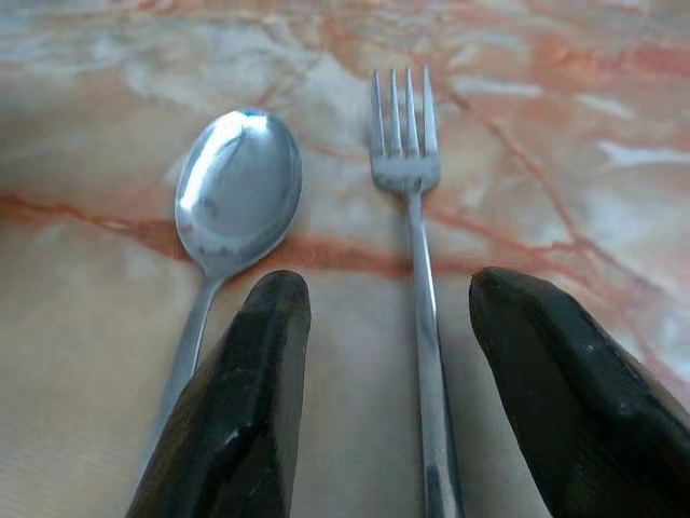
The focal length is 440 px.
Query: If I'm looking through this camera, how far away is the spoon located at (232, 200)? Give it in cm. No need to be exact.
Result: 13
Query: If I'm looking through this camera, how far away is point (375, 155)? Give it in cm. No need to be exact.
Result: 15
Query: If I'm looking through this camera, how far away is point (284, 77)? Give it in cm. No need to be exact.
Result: 19
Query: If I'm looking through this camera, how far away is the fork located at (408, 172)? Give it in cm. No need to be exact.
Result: 15
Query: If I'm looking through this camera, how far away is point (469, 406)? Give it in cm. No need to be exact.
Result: 10
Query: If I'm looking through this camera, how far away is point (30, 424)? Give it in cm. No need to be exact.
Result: 10
